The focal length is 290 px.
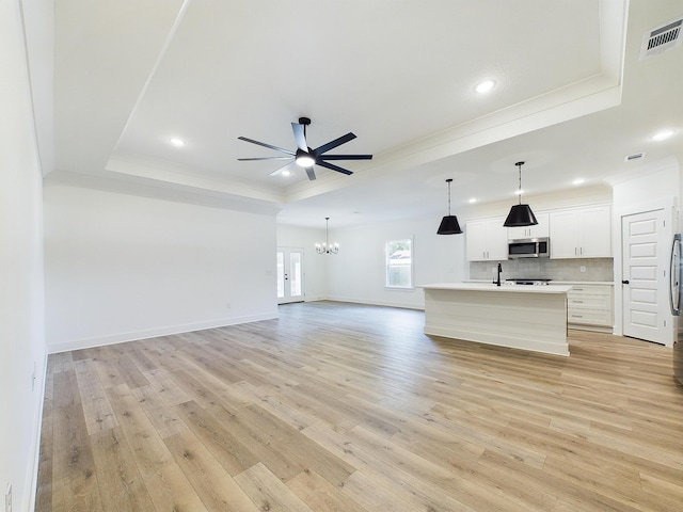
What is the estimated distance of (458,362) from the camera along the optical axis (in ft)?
12.4

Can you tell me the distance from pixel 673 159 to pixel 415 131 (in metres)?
3.71

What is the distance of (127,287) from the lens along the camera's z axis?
514 cm

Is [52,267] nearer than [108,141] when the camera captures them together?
No

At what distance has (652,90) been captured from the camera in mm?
2586

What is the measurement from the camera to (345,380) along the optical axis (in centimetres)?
327

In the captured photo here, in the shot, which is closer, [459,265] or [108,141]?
[108,141]

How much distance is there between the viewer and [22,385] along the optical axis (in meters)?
1.72

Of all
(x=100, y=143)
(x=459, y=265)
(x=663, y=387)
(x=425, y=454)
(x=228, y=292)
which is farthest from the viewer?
(x=459, y=265)

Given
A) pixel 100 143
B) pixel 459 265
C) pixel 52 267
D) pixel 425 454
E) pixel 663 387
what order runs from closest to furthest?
pixel 425 454
pixel 663 387
pixel 100 143
pixel 52 267
pixel 459 265

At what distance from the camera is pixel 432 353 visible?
4176 mm

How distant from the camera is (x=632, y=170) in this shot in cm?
466

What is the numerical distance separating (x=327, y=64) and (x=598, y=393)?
158 inches

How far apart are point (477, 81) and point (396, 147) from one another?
1.60 metres

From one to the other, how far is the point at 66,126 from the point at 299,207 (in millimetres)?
4466

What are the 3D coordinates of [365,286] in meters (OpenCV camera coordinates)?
(0.82, 1.04, 10.04)

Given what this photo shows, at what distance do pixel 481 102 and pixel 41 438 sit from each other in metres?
4.97

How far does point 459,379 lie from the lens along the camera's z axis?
10.6ft

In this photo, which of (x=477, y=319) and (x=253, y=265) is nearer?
(x=477, y=319)

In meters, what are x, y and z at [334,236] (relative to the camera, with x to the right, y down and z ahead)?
(-0.26, -0.75, 11.12)

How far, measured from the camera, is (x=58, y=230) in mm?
4539

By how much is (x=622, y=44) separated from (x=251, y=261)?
652 cm

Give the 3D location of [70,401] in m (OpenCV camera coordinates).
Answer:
(-2.60, 1.40, 2.82)
